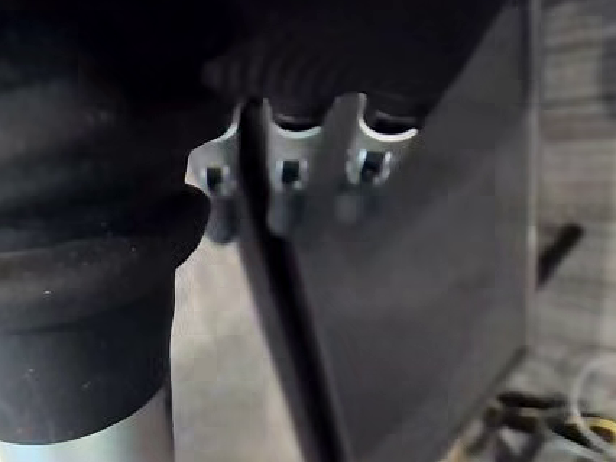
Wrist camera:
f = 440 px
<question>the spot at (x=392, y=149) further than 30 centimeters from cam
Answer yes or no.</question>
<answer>no</answer>
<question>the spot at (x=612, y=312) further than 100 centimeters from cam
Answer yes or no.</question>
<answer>no</answer>
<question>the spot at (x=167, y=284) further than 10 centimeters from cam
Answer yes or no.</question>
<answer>no</answer>
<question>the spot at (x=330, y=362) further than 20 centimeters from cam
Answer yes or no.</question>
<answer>yes</answer>
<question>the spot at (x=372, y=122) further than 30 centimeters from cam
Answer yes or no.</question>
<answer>no</answer>
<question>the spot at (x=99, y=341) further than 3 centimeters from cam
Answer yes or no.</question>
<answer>yes</answer>
